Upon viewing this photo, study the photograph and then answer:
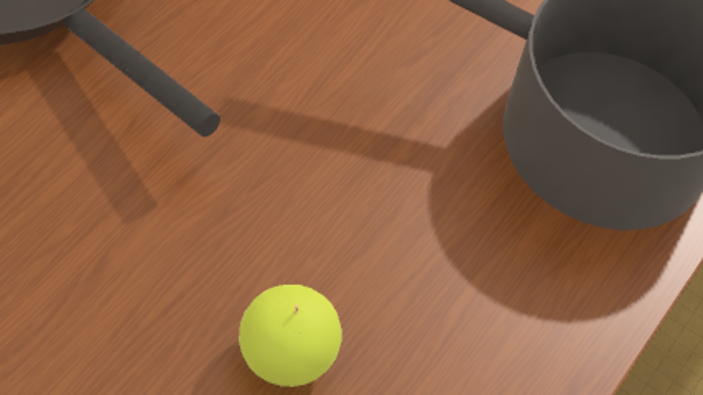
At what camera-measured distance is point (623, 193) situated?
51.64 inches

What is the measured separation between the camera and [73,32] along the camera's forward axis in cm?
135.5

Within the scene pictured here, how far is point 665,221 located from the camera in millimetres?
1369

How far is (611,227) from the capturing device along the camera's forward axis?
4.460ft

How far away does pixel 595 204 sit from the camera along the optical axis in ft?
4.38

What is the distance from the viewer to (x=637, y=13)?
141.4 cm

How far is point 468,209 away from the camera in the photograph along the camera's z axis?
1351mm
